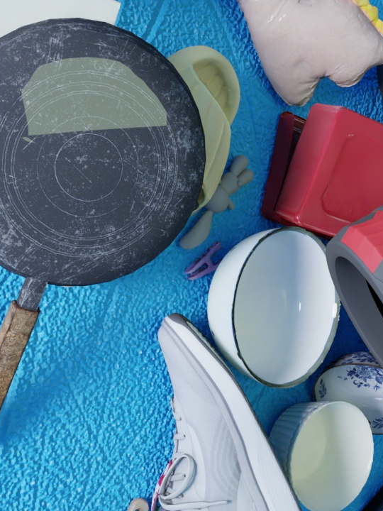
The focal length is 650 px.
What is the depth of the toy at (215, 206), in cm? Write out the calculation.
Edges: (247, 158), (187, 249)
Real size ~ 10.7 cm
Size in pixels = sqrt((247 - 187)**2 + (249 - 158)**2) = 109 px
Distance from the camera = focal length * real size / size in pixels = 650 * 10.7 / 109 = 63.8 cm
